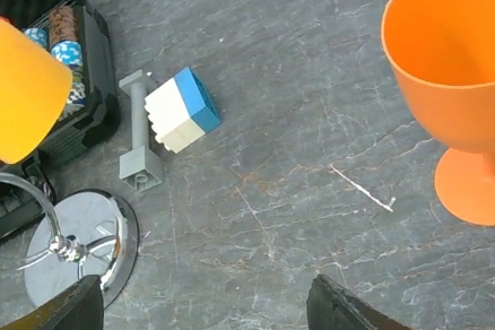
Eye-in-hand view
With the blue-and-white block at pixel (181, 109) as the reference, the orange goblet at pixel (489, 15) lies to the right in the picture.
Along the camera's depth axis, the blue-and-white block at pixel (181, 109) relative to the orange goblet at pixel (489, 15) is farther.
